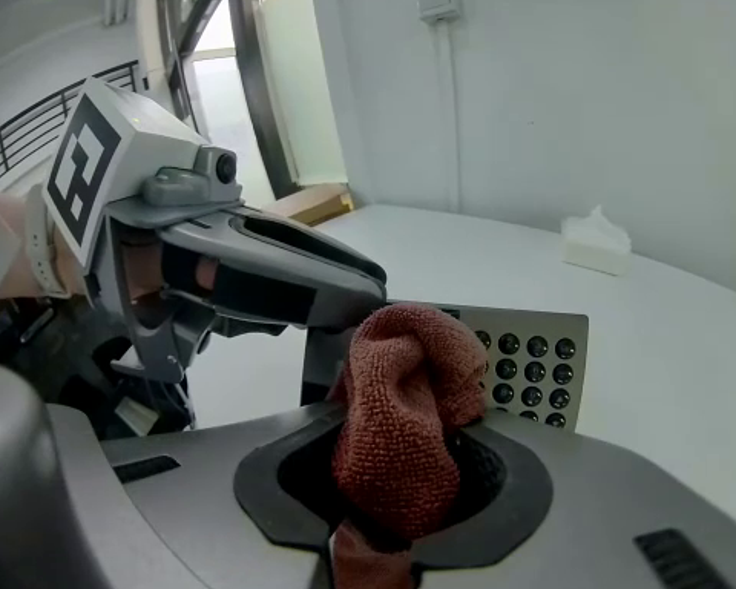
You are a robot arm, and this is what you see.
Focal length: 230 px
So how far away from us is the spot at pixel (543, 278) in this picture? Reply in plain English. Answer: The camera is 276 mm from the spot at pixel (543, 278).
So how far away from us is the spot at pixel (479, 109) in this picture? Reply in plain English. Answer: The camera is 388 mm from the spot at pixel (479, 109).
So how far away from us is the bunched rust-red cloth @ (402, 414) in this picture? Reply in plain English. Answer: The camera is 67 mm from the bunched rust-red cloth @ (402, 414).
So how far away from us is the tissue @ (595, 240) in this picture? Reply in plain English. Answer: The camera is 237 mm from the tissue @ (595, 240).
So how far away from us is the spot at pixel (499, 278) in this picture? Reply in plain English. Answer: The camera is 303 mm from the spot at pixel (499, 278).
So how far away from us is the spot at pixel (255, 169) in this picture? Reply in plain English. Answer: The camera is 2588 mm from the spot at pixel (255, 169).
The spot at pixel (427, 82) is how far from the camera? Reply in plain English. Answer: Roughly 417 mm from the viewpoint.
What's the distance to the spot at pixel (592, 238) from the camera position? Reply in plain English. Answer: Approximately 240 mm.
